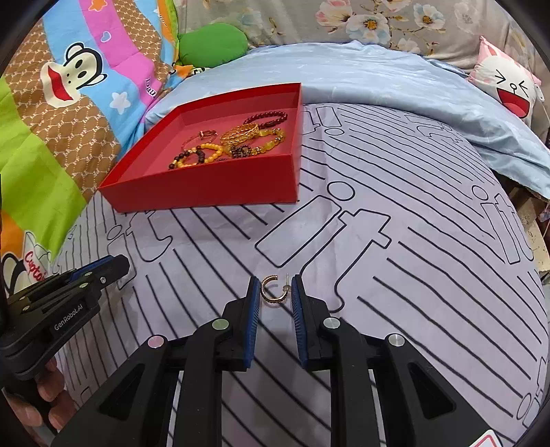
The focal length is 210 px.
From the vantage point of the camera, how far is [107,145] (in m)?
0.318

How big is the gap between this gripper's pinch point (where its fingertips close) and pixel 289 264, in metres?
0.029

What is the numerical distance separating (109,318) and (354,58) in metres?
0.864

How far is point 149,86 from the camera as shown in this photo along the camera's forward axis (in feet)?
1.373

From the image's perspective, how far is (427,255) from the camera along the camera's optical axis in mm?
134

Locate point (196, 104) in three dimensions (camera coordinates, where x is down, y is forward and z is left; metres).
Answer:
(-0.241, 0.332, 0.150)

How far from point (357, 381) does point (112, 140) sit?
1.740 ft

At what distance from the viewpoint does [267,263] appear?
15.7cm

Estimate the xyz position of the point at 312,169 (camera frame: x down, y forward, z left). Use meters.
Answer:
(-0.065, 0.214, -0.038)

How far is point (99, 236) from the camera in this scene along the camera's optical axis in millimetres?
215

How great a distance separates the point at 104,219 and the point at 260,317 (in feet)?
0.888

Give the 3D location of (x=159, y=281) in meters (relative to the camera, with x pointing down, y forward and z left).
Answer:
(0.043, 0.162, 0.101)

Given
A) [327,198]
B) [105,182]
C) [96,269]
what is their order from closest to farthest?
[96,269], [327,198], [105,182]

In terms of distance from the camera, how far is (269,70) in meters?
0.445

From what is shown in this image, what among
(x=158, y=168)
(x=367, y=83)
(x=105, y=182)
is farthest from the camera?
(x=367, y=83)

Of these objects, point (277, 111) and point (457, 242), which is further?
point (277, 111)

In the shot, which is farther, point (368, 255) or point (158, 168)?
point (158, 168)

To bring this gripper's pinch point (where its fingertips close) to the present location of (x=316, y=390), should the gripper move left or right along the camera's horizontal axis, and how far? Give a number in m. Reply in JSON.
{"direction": "right", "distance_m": 0.023}

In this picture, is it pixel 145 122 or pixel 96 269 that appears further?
pixel 145 122

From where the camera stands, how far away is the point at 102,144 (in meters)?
0.303

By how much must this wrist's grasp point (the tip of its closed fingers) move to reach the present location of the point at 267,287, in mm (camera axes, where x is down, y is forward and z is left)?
(2, 17, 7)

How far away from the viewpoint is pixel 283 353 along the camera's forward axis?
11.7 cm

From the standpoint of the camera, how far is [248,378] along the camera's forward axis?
11.0 centimetres

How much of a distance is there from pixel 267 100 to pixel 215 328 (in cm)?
36.1

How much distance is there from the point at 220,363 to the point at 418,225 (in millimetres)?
174

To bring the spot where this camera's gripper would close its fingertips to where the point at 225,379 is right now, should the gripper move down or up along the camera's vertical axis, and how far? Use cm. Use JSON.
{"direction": "down", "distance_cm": 5.8}

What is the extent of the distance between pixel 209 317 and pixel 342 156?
8.14 inches
